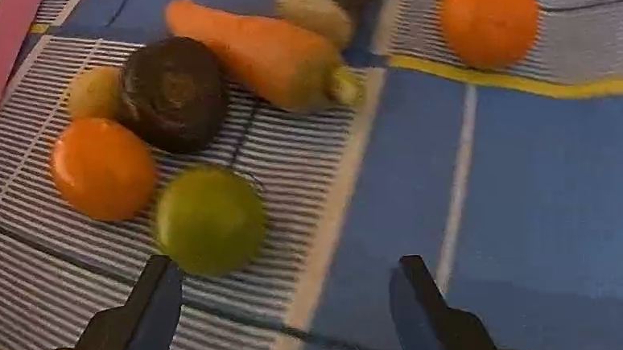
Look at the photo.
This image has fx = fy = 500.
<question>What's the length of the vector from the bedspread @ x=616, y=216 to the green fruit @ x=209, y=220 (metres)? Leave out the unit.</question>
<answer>0.127</answer>
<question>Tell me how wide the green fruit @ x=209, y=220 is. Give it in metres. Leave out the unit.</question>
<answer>0.033</answer>
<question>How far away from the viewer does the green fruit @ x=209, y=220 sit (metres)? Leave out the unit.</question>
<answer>0.133</answer>
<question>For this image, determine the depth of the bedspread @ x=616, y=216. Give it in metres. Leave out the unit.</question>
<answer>0.131</answer>
